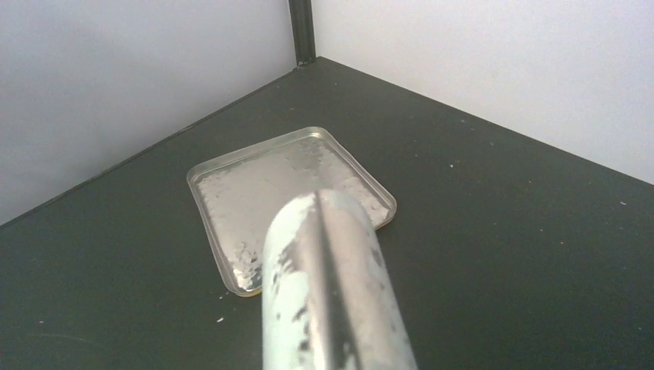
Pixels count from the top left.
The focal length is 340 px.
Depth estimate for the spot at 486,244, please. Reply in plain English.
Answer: Around 31.8 centimetres.
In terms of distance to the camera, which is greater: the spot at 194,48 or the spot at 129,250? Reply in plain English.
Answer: The spot at 194,48 sits farther back.
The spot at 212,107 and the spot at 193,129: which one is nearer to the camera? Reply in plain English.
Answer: The spot at 193,129 is closest.
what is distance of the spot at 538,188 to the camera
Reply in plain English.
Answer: The spot at 538,188 sits about 36.2 centimetres away.
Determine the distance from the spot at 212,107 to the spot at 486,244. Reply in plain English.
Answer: Roughly 47.5 centimetres in a straight line.
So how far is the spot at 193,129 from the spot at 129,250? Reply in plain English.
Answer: Roughly 20.7 centimetres.
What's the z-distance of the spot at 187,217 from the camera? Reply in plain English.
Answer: About 36.8 centimetres.
